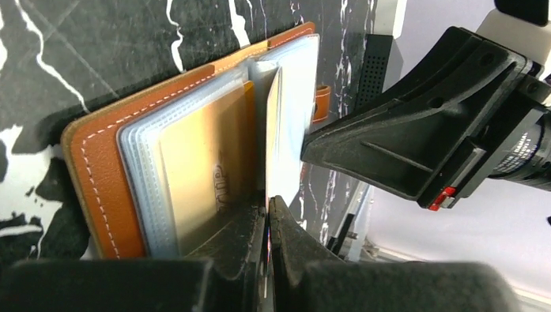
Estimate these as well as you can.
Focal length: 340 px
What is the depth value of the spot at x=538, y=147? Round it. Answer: 0.21 m
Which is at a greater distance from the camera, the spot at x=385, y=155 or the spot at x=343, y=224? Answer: the spot at x=343, y=224
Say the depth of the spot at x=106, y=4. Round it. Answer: 0.08 m
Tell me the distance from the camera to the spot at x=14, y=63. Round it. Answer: 0.07 m
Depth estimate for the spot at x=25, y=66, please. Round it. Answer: 0.07 m
